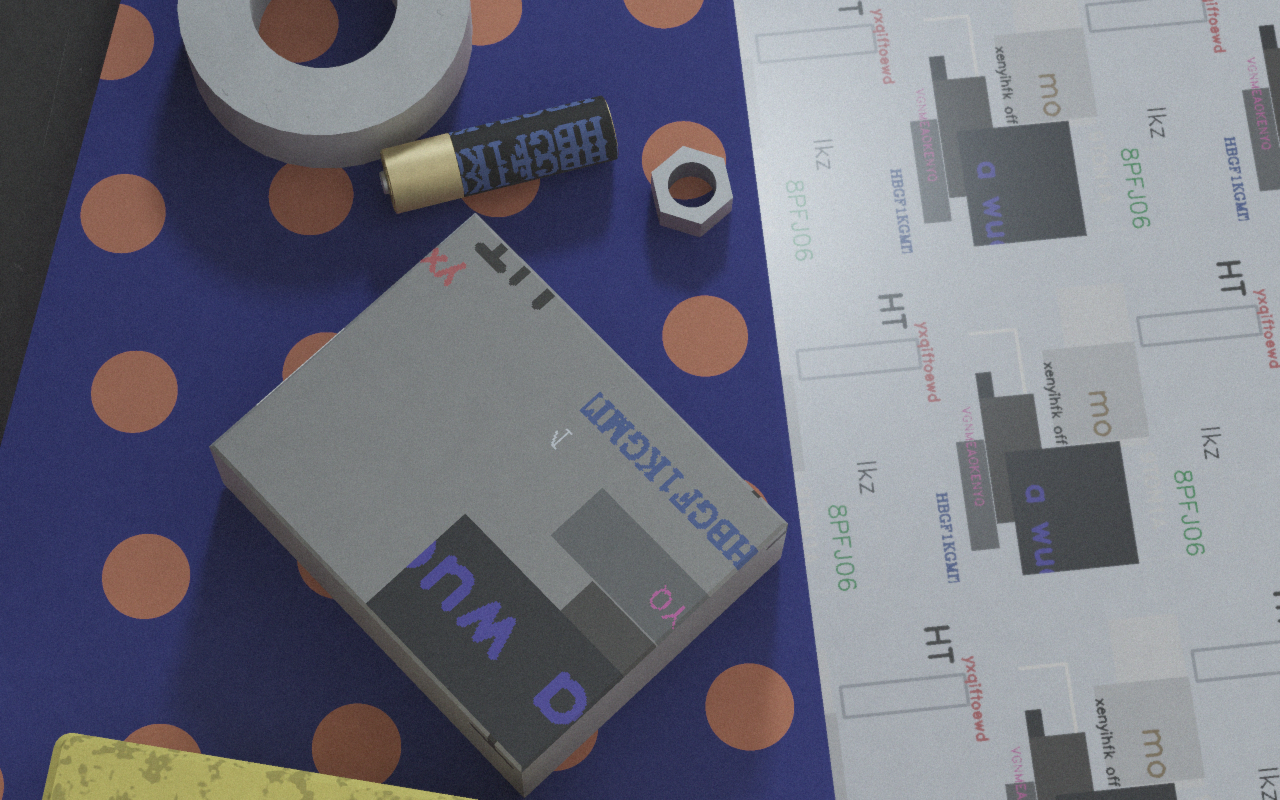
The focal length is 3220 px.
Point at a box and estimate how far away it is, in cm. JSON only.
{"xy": [500, 502], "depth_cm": 65.3}
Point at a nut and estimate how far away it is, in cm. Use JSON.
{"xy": [700, 169], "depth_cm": 70.1}
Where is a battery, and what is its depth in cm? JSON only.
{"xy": [498, 154], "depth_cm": 69.2}
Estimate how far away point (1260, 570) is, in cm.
145.9
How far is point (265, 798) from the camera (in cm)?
63.7
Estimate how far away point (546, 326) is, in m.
0.67
